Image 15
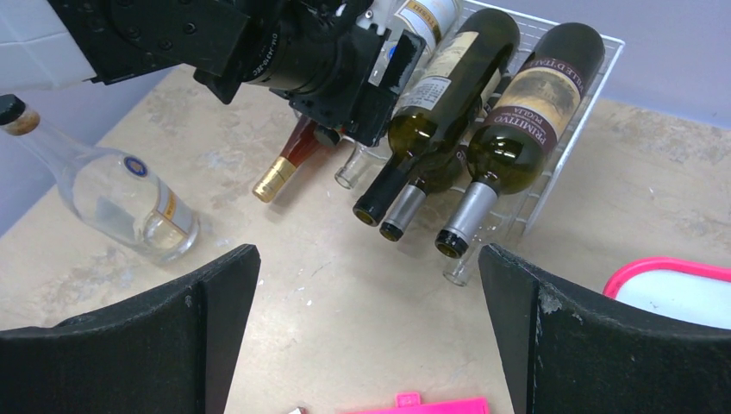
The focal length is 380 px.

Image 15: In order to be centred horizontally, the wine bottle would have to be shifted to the left.
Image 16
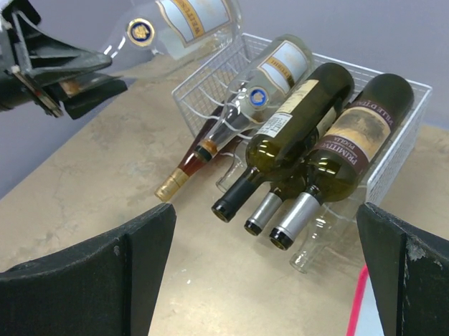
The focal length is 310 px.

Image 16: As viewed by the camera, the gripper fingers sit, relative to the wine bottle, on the left.
